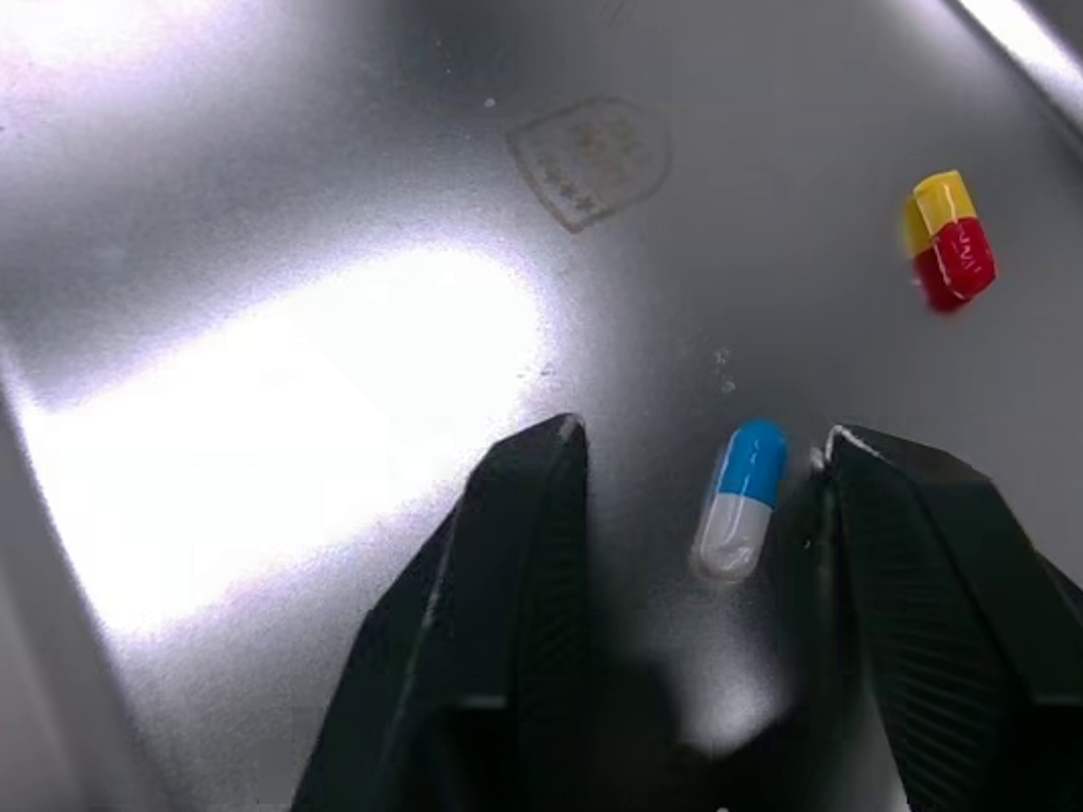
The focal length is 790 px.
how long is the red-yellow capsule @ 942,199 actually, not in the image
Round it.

0.02 m

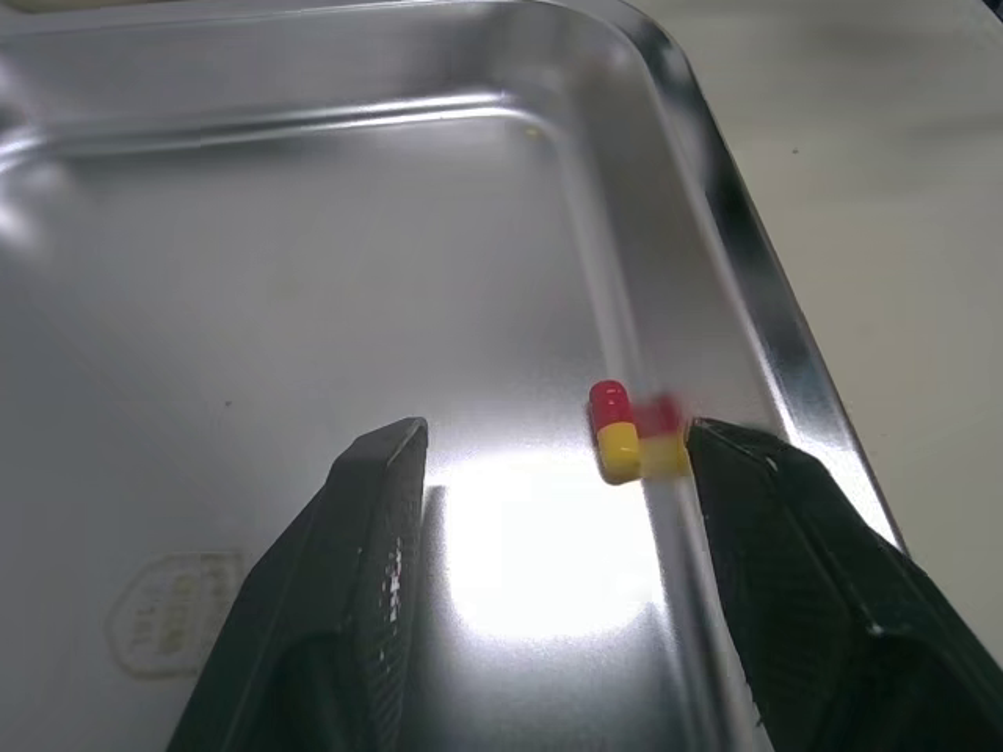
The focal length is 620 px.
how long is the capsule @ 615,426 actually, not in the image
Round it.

0.02 m

